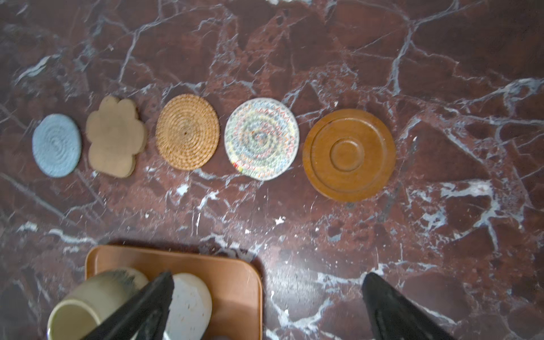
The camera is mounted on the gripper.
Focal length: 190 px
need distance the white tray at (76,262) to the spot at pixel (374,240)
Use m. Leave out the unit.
Not in view.

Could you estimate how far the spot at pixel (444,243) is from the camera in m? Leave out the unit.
0.230

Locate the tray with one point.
(232,282)

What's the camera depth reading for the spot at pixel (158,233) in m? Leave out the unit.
0.311

